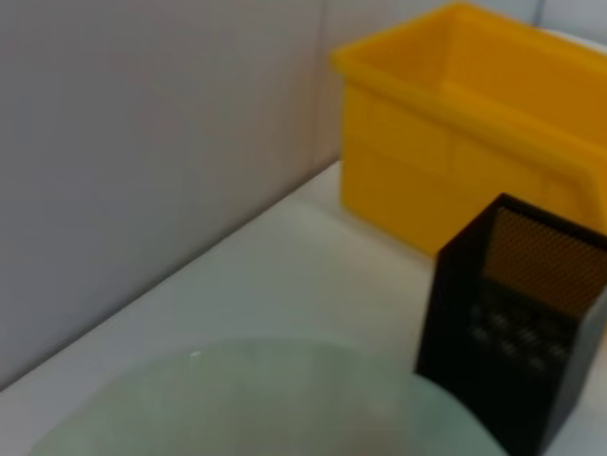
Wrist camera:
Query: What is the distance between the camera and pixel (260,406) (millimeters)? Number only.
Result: 437
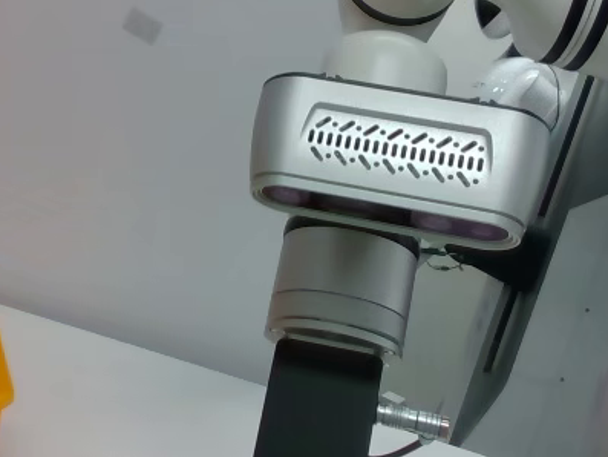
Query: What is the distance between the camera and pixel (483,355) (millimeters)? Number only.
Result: 2111
